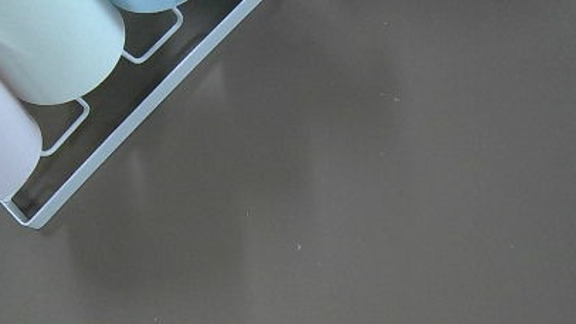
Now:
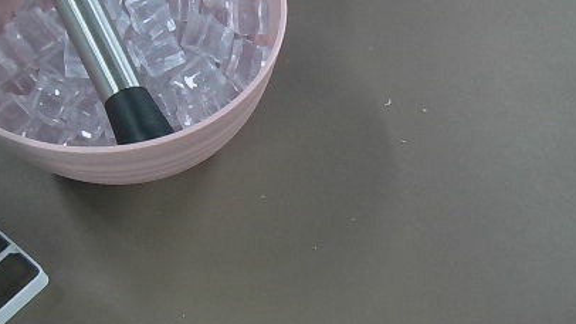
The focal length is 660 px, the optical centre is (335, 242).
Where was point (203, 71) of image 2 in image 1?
out of view
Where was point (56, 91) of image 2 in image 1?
out of view
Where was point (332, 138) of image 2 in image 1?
out of view
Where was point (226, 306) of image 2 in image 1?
[425, 15]
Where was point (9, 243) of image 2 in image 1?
out of view
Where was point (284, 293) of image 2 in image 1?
[482, 3]
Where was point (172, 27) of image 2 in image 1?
out of view
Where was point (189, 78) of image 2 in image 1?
out of view
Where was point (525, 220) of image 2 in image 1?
out of view
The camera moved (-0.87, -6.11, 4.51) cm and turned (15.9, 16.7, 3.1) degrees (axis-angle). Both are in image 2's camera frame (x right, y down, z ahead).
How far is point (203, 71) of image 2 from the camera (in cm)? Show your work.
Match in image 1: out of view, so can't triangulate
Depth ≈ 38.9 cm
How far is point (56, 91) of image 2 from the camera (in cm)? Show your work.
Match in image 1: out of view, so can't triangulate
Depth ≈ 38.8 cm
